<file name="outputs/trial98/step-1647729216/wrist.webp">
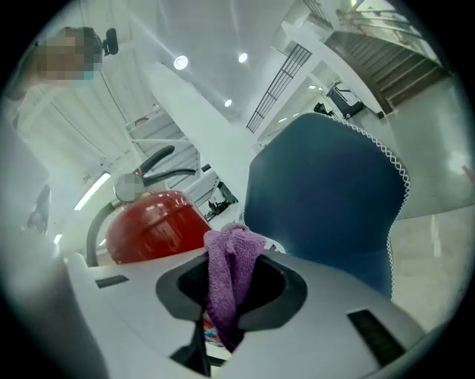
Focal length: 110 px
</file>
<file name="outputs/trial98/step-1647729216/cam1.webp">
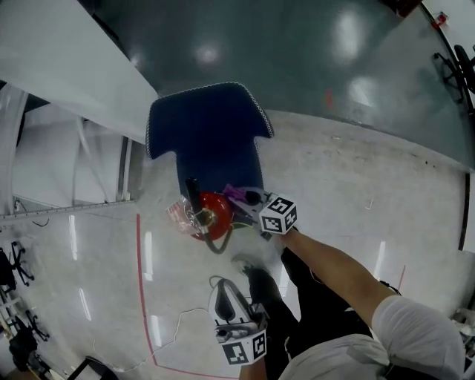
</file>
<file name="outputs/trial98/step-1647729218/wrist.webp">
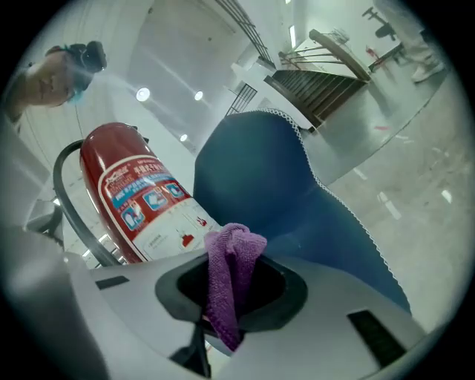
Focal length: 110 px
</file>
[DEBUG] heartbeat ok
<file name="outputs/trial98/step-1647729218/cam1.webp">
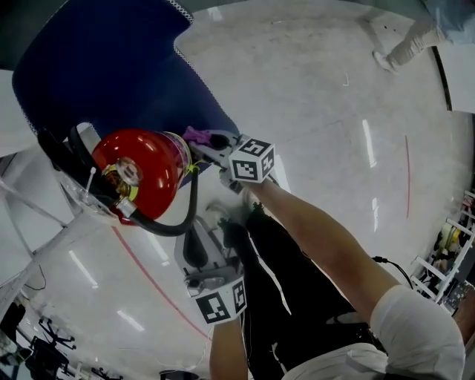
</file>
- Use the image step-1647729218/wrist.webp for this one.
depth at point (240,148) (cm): 29.9
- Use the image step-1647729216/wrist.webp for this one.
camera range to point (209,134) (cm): 69.6
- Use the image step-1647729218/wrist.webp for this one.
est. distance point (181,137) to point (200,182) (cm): 639.9
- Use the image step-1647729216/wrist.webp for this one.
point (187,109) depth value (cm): 68.2
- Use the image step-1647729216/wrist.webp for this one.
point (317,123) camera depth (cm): 17.2
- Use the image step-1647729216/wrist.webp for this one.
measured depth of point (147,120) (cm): 82.3
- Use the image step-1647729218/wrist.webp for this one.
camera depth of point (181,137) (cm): 541.0
